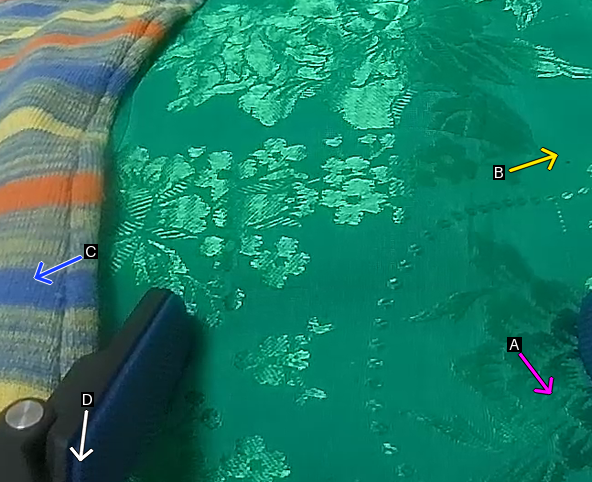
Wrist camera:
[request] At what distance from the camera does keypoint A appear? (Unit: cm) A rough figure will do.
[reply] approx. 10cm
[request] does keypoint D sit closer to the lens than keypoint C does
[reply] yes
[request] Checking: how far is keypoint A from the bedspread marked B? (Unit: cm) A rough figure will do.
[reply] approx. 6cm
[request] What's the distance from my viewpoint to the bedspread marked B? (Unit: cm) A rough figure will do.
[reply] approx. 13cm
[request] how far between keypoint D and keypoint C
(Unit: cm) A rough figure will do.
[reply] approx. 7cm
